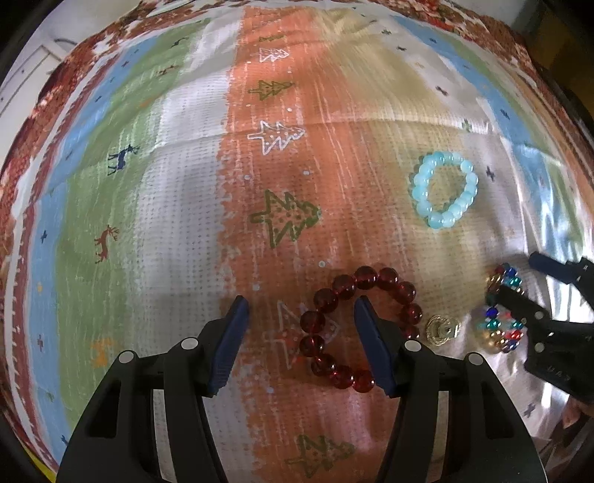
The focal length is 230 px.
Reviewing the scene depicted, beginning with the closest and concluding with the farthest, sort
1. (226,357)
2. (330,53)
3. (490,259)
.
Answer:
1. (226,357)
2. (490,259)
3. (330,53)

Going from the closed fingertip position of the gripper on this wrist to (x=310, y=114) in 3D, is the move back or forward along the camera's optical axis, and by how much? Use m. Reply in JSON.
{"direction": "forward", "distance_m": 0.033}

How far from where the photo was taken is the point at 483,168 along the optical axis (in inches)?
6.02

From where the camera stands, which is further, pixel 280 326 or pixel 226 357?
pixel 280 326

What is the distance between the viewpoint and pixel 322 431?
0.099 meters

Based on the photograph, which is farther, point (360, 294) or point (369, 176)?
point (369, 176)

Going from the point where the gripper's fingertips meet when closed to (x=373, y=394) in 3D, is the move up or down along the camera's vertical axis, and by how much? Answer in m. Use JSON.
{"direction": "down", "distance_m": 0.052}

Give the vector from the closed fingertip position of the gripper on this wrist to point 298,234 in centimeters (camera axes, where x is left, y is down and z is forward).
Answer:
(0.1, -4.1, 0.3)

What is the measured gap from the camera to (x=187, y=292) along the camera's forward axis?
11.9 centimetres

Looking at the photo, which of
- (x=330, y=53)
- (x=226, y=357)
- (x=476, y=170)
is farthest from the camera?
(x=330, y=53)

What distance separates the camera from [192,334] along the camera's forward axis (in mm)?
112

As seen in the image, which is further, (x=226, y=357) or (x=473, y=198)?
(x=473, y=198)

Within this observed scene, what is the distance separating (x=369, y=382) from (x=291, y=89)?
0.765 ft

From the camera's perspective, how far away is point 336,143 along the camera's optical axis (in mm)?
155

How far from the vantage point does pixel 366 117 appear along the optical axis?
0.163 meters

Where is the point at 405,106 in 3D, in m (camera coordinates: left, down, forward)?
(-0.098, -0.130, 0.168)

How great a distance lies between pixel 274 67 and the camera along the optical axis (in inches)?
7.25

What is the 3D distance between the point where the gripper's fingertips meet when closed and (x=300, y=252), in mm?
31

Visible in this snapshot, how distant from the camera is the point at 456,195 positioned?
0.473ft

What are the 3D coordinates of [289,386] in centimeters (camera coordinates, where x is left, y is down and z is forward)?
(0.7, 7.7, 10.7)

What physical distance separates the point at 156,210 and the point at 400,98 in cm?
23.2

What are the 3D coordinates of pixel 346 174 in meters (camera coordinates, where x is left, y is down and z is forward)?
(-0.031, -0.048, 0.148)

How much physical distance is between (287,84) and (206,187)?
0.128m

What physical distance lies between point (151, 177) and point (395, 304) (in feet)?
0.632

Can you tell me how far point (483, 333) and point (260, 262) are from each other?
0.533 feet

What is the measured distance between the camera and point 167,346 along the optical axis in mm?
109

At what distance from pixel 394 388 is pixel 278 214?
11.0 centimetres
